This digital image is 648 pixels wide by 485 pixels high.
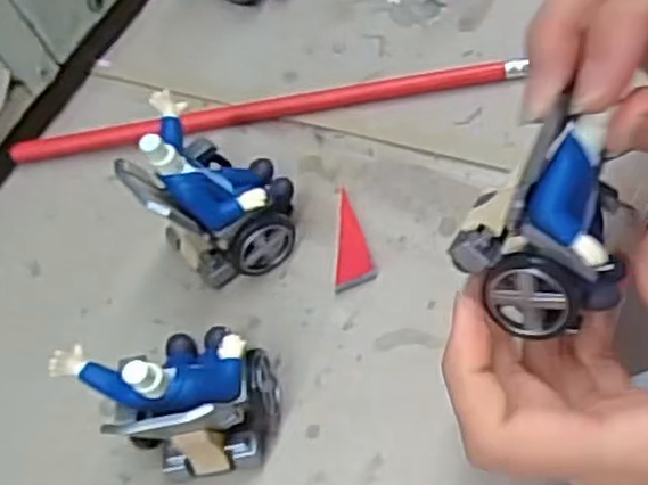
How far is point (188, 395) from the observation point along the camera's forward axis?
10.03 inches

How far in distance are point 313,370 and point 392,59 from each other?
6.09 inches

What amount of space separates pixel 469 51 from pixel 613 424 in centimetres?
22.9

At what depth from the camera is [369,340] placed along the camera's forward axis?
0.304 meters

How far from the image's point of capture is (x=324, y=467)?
0.281 meters

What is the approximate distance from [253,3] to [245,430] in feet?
0.736

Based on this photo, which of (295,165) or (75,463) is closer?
(75,463)

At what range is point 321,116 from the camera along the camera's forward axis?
0.364 m

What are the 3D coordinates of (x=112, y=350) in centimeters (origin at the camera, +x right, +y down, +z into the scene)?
(-7.8, 4.3, 32.9)

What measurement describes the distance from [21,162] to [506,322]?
25.0 centimetres

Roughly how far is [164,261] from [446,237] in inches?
4.45

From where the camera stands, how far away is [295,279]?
1.067 ft

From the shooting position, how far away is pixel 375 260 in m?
0.320

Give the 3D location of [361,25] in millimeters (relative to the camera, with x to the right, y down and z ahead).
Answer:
(21, -102, 396)

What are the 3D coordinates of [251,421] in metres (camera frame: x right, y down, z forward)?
(-0.024, 0.063, 0.287)

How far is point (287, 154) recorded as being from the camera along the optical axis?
0.362m

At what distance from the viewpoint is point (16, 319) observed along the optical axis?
13.64 inches

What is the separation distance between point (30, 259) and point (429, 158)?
0.553 feet

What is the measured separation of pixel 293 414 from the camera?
0.964ft
